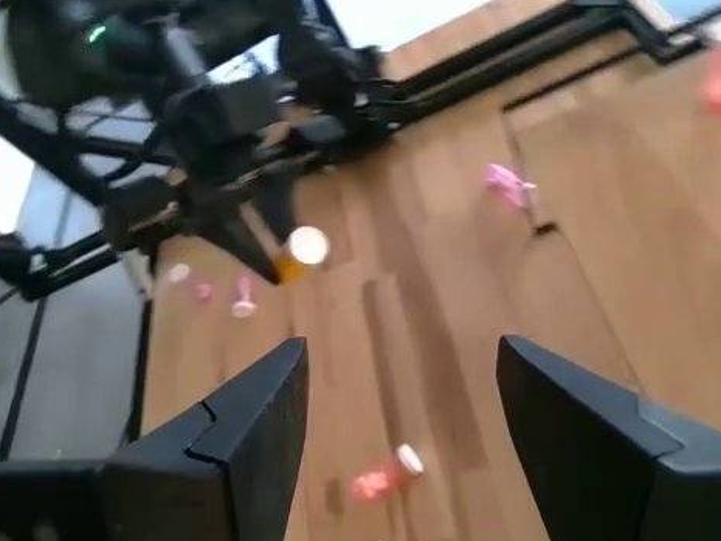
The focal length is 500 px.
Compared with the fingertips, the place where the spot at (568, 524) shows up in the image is lower.
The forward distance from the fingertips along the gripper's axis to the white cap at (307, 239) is 237 mm.
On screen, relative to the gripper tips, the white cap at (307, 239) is higher.
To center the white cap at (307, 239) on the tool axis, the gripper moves 50 mm left and 46 mm down.
